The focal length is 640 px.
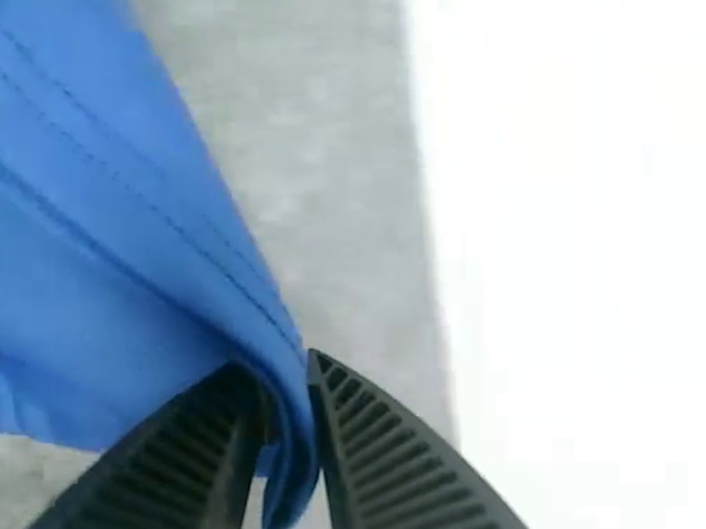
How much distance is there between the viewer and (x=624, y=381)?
1.206ft

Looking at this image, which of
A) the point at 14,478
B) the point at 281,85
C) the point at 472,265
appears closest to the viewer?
the point at 14,478

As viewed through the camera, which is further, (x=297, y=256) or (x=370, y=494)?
(x=297, y=256)

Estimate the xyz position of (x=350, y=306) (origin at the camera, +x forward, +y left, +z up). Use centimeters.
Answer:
(39.0, 0.1, -2.6)

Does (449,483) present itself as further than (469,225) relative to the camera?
No

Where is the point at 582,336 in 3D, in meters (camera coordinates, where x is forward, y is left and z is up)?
(0.377, -0.131, -0.041)

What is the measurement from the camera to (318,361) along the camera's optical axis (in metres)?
0.132

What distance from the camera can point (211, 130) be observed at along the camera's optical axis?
0.308 metres

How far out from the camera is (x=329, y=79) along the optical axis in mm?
358

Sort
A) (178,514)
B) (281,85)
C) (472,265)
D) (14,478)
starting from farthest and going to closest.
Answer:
(472,265) → (281,85) → (14,478) → (178,514)

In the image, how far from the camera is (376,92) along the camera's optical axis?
1.260ft

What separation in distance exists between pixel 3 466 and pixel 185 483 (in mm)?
205

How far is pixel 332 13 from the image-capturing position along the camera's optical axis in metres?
0.353

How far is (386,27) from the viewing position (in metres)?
0.382

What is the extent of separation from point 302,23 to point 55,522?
30.5 centimetres

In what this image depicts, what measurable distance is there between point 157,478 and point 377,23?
1.100ft

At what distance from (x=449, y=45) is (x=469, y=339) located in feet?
0.616

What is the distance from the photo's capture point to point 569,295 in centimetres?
37.4

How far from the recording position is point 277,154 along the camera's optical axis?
33.9 cm

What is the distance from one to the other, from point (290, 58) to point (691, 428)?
289 millimetres

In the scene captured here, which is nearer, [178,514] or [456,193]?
[178,514]

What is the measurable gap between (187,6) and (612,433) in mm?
327

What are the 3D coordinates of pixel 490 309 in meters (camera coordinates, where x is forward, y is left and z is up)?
(0.413, -0.087, -0.029)
